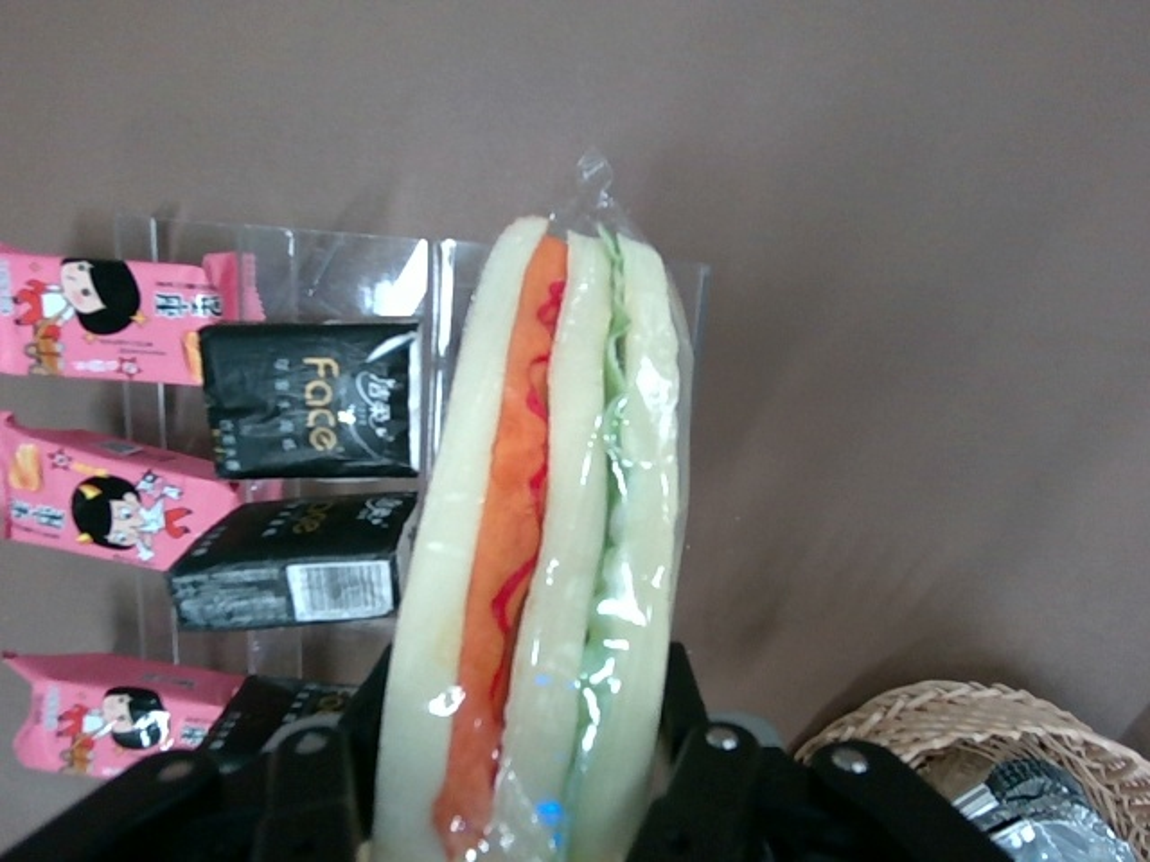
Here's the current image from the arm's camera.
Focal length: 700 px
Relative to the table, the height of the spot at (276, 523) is 12.6 cm.
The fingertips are 21.0 cm off the table.
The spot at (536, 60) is 0.0 cm above the table.
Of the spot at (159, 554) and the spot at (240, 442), the spot at (159, 554) is lower.
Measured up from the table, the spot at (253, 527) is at 12.8 cm.
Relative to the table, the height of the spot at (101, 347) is 6.8 cm.
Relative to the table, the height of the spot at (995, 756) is 5.9 cm.
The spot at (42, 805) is 0.0 cm above the table.
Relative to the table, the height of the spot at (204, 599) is 14.6 cm.
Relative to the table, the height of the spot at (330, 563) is 14.5 cm.
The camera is 34.9 cm above the table.
